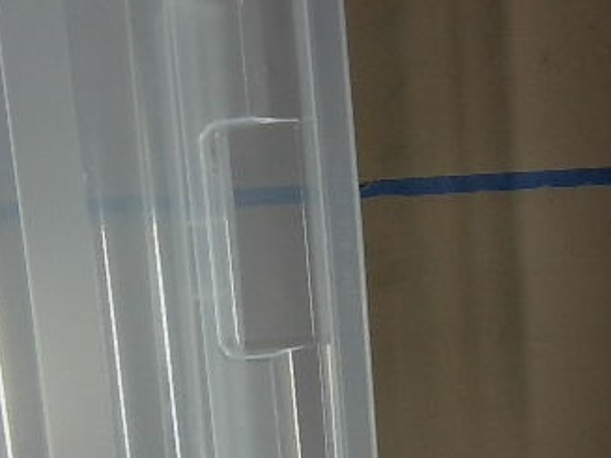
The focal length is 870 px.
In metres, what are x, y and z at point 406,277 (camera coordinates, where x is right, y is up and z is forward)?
(0.058, -0.028, 0.500)

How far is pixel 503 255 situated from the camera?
19.81 inches

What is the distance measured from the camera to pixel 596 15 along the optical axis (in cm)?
49.7

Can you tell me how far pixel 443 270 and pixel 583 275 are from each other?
8.1cm

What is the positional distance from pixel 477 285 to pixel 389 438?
10.3 centimetres

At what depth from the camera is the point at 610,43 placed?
49.8 centimetres

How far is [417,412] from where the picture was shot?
0.507 meters

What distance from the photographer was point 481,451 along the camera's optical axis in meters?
0.511

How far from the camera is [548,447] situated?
51.4cm

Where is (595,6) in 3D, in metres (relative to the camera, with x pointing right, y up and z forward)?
(0.159, 0.122, 0.496)

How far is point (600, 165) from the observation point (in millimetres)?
503

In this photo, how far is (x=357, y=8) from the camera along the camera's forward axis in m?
0.487

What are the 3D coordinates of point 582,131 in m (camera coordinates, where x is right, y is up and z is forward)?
(0.155, 0.054, 0.501)

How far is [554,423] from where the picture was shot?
513 mm
